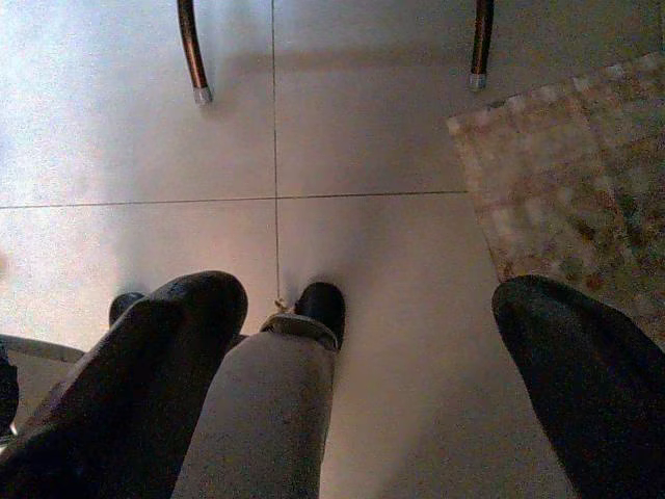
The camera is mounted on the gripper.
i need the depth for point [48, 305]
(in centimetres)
62.9 centimetres.
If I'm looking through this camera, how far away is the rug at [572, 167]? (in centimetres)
61.7 centimetres.
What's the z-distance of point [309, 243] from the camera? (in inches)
24.2 inches.
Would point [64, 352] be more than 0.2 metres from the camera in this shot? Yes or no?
Yes.
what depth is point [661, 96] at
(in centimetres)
61.4 centimetres.
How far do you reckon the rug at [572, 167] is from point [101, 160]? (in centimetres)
70.4 centimetres.
